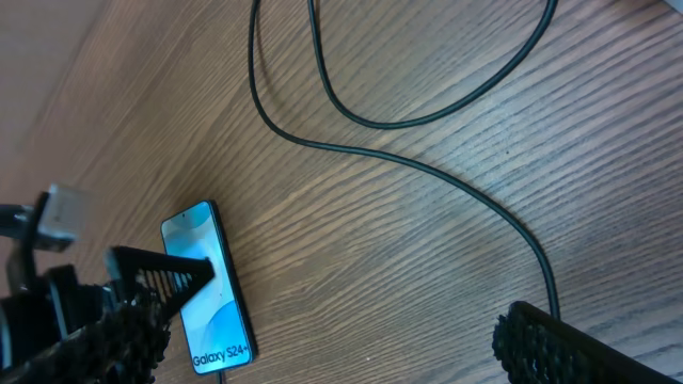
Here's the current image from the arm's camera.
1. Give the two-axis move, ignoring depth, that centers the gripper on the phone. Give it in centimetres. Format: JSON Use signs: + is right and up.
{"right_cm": -11.2, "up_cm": -18.6}
